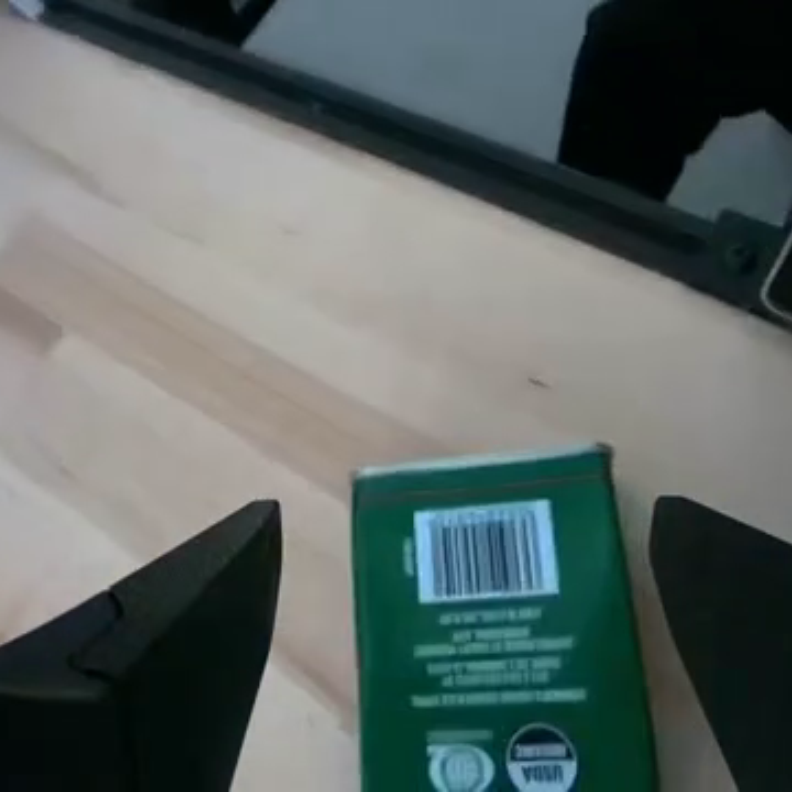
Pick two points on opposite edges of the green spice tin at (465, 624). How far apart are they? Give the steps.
Physical size ≈ 5.6 cm
Endpoints: (356, 629), (633, 617)
Apparent size = √((633 − 356)² + (629 − 617)²) = 277 px
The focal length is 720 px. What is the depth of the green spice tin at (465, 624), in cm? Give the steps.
Distance from the camera = focal length × physical size / apparent size = 720 × 5.6 / 277 = 14.6 cm
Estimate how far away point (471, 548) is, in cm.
14.8
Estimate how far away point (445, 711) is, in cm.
13.9
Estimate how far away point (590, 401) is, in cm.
18.5
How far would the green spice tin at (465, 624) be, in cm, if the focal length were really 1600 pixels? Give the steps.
Distance from the camera = focal length × physical size / apparent size = 1600 × 5.6 / 277 = 32.3 cm
